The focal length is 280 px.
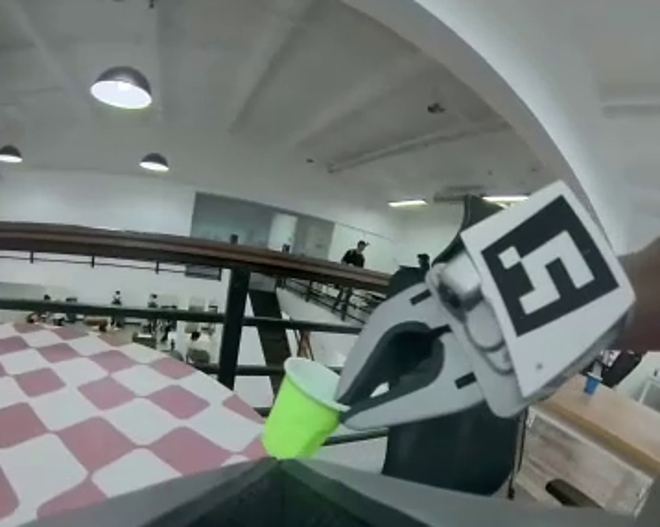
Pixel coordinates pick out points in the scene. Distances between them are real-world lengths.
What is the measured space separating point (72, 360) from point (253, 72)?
13.177ft

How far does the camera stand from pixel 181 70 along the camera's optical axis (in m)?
3.130

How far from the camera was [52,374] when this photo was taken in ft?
0.857

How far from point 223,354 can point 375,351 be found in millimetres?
714

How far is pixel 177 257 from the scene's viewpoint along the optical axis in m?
0.690

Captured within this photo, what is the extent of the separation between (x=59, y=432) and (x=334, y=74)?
13.047 ft

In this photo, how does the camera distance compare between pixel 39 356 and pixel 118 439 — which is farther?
pixel 39 356

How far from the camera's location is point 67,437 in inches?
6.82

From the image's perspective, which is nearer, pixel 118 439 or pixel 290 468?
pixel 290 468

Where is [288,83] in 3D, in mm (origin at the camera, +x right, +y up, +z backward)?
(-466, 2447, -3527)

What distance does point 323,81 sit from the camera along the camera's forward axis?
11.226ft

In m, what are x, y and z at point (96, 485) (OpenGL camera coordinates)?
(-0.203, -0.192, -0.139)

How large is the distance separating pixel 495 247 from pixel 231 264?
712 mm

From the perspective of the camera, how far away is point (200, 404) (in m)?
0.325

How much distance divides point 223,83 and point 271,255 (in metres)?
3.872

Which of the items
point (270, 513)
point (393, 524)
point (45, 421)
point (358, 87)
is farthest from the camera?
point (358, 87)

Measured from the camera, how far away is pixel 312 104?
3938mm

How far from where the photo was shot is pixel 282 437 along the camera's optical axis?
0.630 ft

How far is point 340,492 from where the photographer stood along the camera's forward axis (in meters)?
0.067

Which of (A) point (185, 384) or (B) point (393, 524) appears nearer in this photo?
(B) point (393, 524)

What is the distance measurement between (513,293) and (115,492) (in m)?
0.336

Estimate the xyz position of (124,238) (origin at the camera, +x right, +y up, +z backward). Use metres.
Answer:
(-0.530, 0.088, -0.611)

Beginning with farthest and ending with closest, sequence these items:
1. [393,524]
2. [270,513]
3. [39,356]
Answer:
[39,356] → [270,513] → [393,524]
